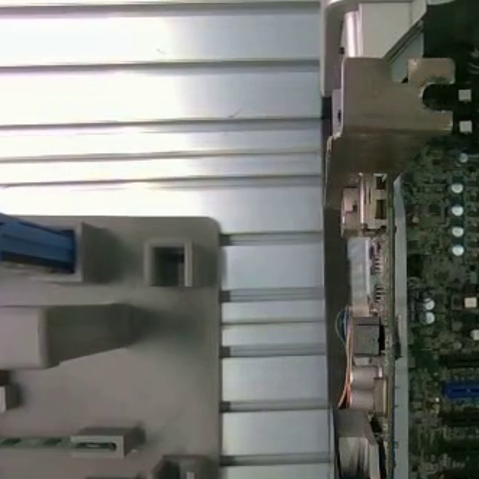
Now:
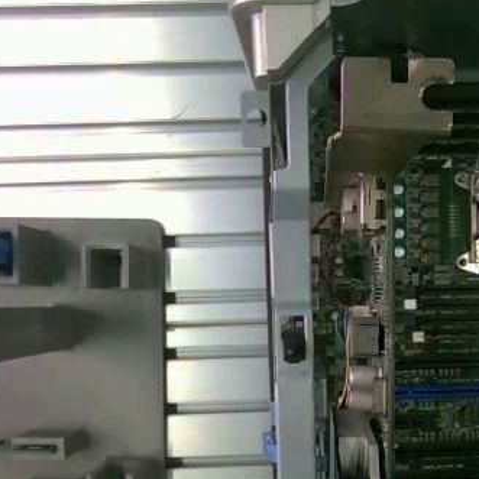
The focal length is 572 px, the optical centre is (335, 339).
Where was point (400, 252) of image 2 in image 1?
[459, 250]
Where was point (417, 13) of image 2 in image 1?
out of view
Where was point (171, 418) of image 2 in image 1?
[226, 417]
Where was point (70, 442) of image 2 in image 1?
[128, 440]
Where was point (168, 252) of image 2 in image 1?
[224, 250]
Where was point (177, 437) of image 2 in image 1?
[232, 436]
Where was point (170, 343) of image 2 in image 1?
[225, 341]
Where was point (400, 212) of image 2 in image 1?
[459, 210]
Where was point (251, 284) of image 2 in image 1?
[307, 282]
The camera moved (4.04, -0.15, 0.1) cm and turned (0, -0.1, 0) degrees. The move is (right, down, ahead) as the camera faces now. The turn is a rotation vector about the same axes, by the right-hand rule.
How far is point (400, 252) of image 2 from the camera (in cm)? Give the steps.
Match in image 1: (459, 250)
Lens distortion: small
Corrected for the turn = (459, 250) rotated by (0, 0.1, 0) degrees = (460, 250)
Parallax in x = 460 - 400 = 60 px
Pixels from centre = 460 - 335 = 125 px
Depth = (focal length * move right - pixels from centre * move ahead) / parallax = (572 * 4.04 - 125 * 0.1) / 60 = (2310.88 - 12.5) / 60 = 2298.38 / 60 = 38.3 cm
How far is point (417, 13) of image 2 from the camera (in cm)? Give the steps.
Match in image 1: out of view, so can't triangulate
Depth by eye ≈ 27.8 cm
